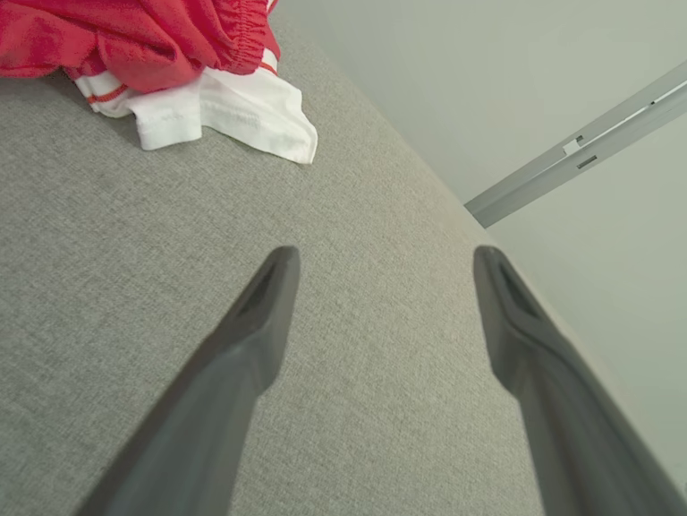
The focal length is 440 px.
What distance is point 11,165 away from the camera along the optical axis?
0.172 m

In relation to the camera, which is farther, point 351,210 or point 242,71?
point 351,210

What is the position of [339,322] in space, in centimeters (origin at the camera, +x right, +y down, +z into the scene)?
(-0.2, 3.7, 25.2)

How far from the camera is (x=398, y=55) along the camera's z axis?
0.707m

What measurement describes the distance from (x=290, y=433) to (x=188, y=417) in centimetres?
15.0

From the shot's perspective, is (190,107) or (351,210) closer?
(190,107)

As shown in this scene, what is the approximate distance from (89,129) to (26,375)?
11.0cm

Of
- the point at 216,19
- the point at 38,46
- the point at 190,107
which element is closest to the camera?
the point at 38,46

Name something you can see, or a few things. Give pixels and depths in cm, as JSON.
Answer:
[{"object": "garment", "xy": [68, 9], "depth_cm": 17.1}]

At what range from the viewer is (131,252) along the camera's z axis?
19.0cm

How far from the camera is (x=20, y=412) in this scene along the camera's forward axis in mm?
147

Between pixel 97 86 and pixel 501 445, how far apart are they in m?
0.322

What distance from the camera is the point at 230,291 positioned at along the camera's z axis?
0.700 ft

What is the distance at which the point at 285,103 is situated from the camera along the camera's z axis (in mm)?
277

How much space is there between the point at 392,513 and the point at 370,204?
0.670 feet

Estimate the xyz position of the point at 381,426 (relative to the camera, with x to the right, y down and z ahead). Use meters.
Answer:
(0.021, 0.092, 0.240)

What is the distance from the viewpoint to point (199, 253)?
0.211 metres

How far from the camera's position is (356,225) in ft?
1.007
